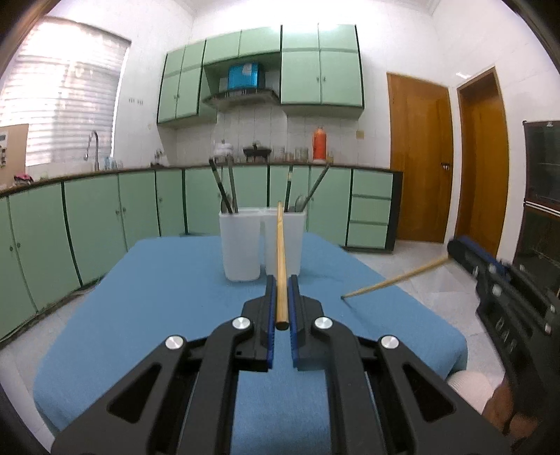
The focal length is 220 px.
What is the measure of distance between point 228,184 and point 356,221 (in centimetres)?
124.2

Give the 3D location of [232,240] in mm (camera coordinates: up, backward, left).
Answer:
(-18, -358, 83)

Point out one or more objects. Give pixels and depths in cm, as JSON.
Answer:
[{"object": "white holders", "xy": [242, 245], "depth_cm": 36.4}, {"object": "blue-clothed worktop", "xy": [158, 315], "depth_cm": 25.8}]

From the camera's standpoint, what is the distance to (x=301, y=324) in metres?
0.080

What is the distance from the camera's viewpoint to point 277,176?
188.0 cm

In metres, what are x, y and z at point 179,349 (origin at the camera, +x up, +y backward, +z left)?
(-0.041, -0.060, 0.035)

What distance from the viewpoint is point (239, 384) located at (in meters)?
0.168

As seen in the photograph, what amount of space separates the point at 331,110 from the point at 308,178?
0.773m

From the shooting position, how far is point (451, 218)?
82.01 inches

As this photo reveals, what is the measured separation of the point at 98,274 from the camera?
1084 millimetres

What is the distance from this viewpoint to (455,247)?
0.123 meters

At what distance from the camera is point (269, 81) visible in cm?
215.1

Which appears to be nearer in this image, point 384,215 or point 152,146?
point 384,215

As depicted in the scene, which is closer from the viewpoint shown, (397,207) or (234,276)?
(234,276)

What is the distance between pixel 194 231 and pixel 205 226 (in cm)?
16.5

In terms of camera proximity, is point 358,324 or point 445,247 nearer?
point 358,324

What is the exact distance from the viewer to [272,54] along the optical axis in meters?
1.674

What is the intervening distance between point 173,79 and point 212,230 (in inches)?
76.10
